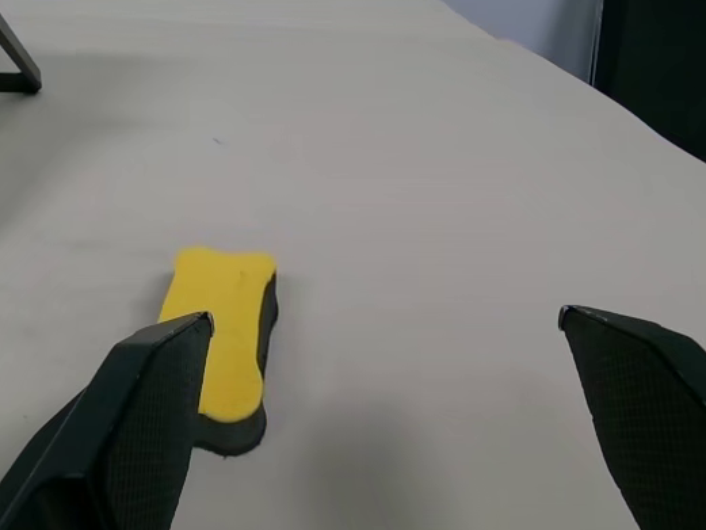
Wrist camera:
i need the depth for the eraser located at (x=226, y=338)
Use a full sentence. Measured from the camera, the eraser located at (x=226, y=338) is 5.7 inches away.
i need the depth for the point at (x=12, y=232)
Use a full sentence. From the lens, the point at (x=12, y=232) is about 7.5 inches away.
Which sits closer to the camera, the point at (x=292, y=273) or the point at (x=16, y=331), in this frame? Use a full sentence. In this photo, of the point at (x=292, y=273) and the point at (x=16, y=331), the one closer to the camera is the point at (x=16, y=331).
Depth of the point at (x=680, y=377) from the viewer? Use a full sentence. The point at (x=680, y=377) lies at roughly 2.8 inches from the camera.
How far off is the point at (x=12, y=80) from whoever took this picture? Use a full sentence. The estimated depth of the point at (x=12, y=80) from the camera is 10.8 inches.
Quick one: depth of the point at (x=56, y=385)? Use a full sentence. Seen from the camera, the point at (x=56, y=385) lies at a depth of 5.7 inches.
